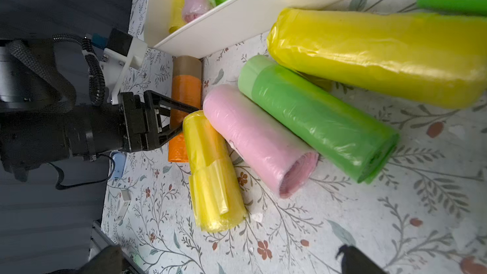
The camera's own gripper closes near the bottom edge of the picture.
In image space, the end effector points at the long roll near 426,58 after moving up.
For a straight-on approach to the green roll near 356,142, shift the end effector 8 centimetres right and 2 centimetres up.
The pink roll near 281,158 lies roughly 10 centimetres from the fingertips.
